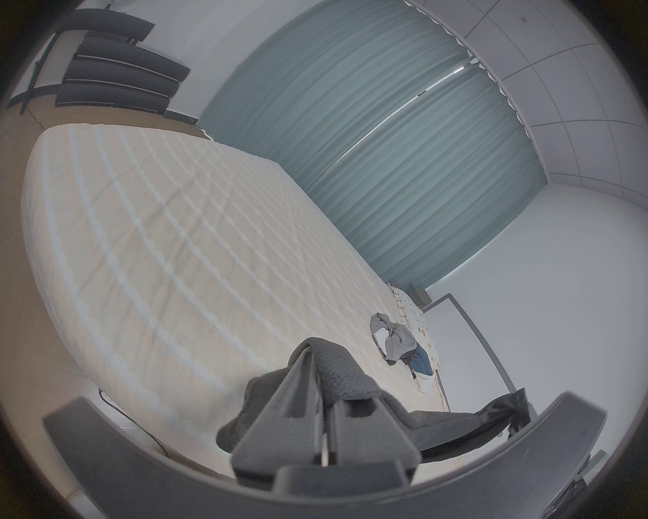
- Estimate depth: pixel (261,311). In centimeters, please. Round it.
- Estimated at 34 centimeters.
- Estimate depth: pixel (168,222). In centimeters, please. Round it.
- Estimated at 27 centimeters.
- Estimate depth: pixel (259,297). In centimeters, please. Round it.
- Estimated at 36 centimeters.
- Estimate depth: pixel (330,170). In centimeters, please. Round it.
- Estimated at 155 centimeters.
- Estimate depth: pixel (404,251). In centimeters, please. Round it.
- Estimated at 175 centimeters.
- Estimate depth: pixel (382,108). In centimeters, please. Round it.
- Estimated at 125 centimeters.
- distance from camera to pixel (440,121) in centimeters? Round it.
- The camera is 119 centimeters from pixel (440,121).
- how far apart pixel (330,170) and pixel (440,121)
In centimeters, please. Round it.
- Approximately 119 centimeters.
